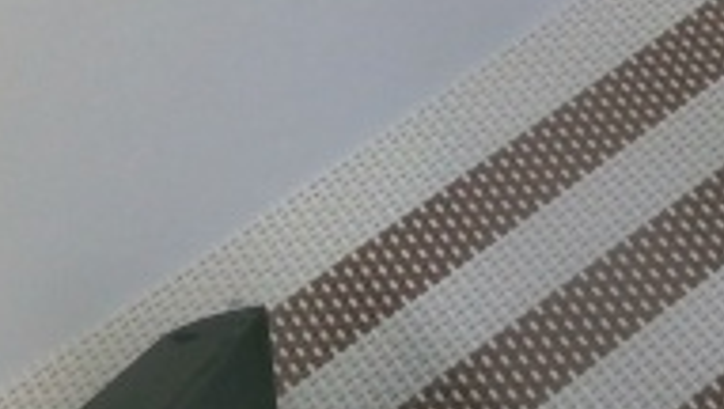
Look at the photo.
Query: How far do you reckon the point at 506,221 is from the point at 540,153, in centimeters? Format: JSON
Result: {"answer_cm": 1.2}
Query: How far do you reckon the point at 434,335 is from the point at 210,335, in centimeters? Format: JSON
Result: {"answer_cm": 3.6}
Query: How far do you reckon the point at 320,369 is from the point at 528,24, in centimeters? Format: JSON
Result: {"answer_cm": 6.3}
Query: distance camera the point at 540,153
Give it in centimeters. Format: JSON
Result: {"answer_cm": 12.1}
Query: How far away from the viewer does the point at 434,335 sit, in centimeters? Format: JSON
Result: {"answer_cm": 11.3}
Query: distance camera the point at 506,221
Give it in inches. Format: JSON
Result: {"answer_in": 4.6}
